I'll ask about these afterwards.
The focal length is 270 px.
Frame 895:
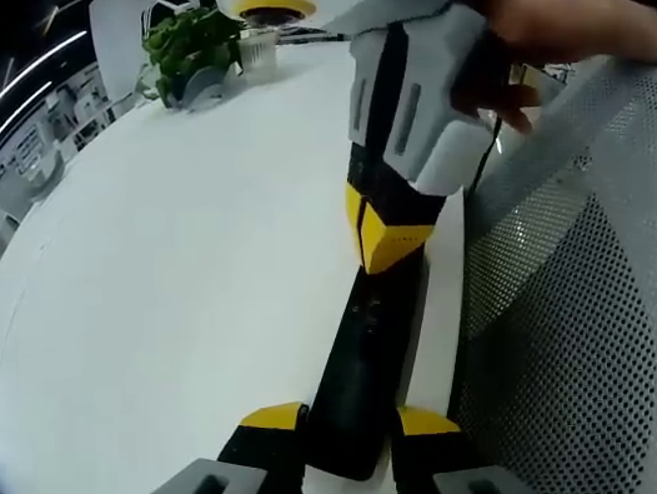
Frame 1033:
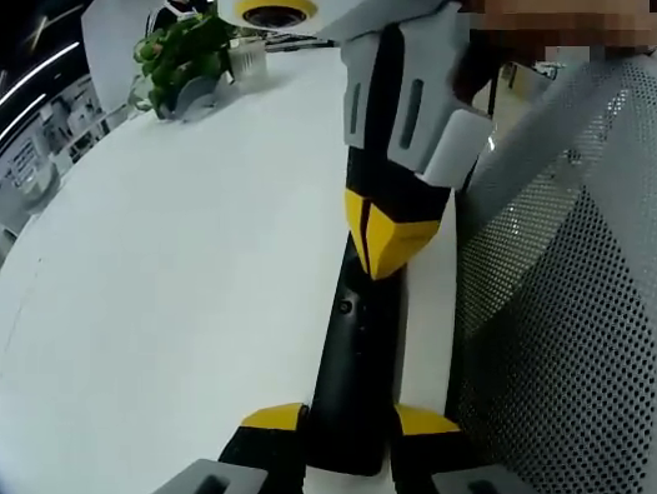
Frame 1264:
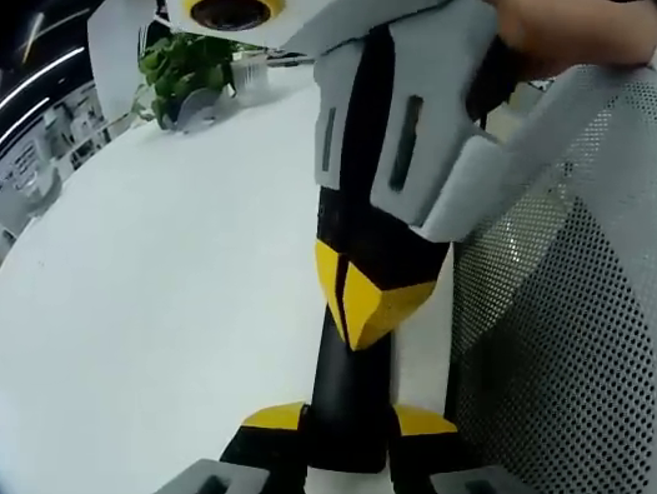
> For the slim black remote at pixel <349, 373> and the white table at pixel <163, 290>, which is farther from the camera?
The white table.
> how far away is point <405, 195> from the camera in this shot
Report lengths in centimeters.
6.8cm.
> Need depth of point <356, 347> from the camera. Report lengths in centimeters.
11.4cm.
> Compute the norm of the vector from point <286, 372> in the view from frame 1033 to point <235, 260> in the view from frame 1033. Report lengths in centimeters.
9.3cm.
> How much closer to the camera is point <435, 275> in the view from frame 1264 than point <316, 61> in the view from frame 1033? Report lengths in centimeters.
67.1cm.
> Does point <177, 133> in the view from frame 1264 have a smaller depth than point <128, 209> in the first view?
No.
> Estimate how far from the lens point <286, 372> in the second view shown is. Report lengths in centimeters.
13.2cm.
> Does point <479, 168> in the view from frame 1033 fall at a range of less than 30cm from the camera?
Yes.
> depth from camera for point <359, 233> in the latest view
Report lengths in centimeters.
9.4cm.
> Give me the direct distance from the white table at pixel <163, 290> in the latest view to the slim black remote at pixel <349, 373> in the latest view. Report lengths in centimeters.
15.9cm.
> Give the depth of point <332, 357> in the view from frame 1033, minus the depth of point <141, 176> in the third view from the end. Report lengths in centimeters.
-16.8cm.
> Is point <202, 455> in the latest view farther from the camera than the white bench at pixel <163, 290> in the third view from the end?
No.
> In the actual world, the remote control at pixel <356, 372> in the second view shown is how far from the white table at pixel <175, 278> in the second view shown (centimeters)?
15.5cm.
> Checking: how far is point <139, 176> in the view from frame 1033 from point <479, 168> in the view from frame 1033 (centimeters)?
43.9cm.
